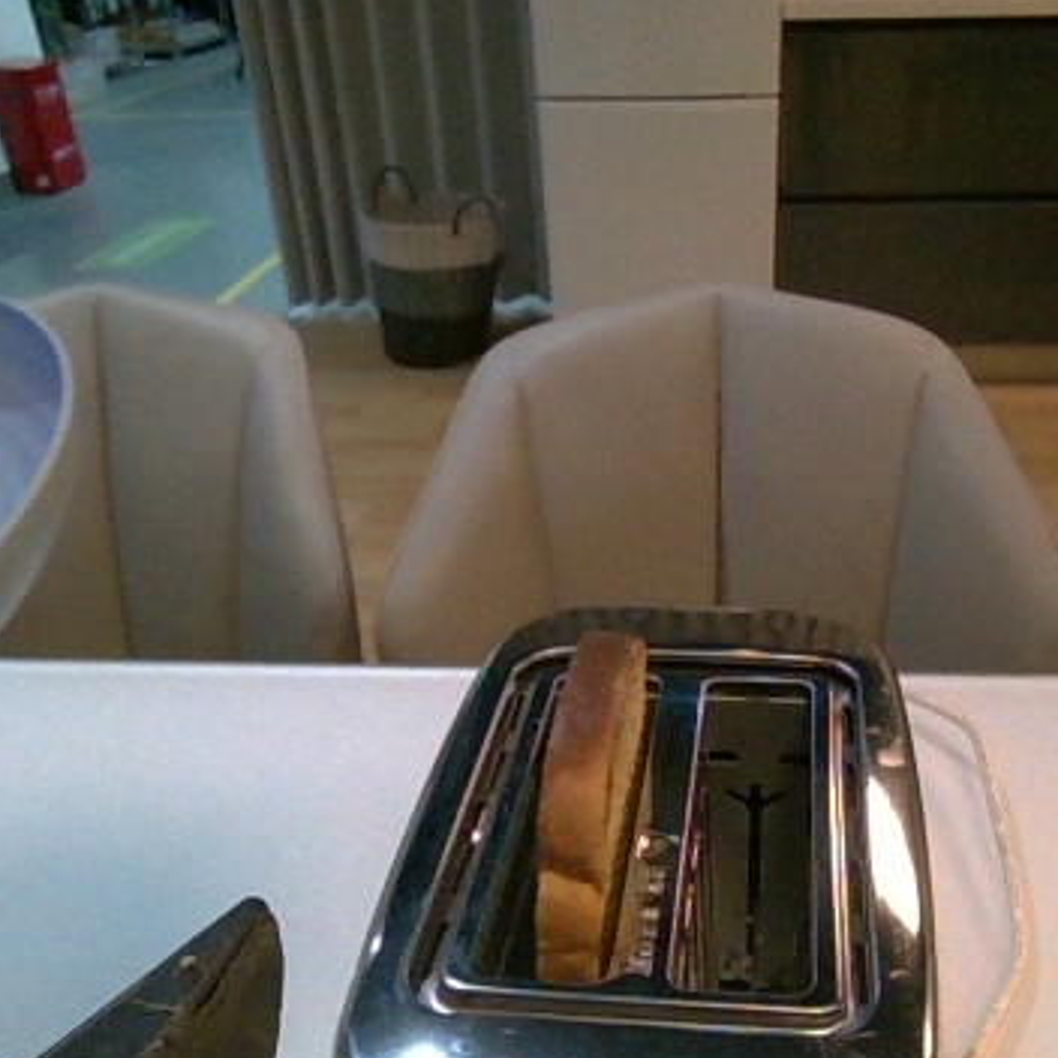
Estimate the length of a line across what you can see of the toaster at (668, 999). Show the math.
Actual size ≈ 14.4 cm
Opposite edges: (350, 999), (936, 999)
Size in pixels = 936 − 350 = 586 px
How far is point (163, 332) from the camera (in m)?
0.910
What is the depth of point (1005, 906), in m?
0.575
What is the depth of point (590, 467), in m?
0.879
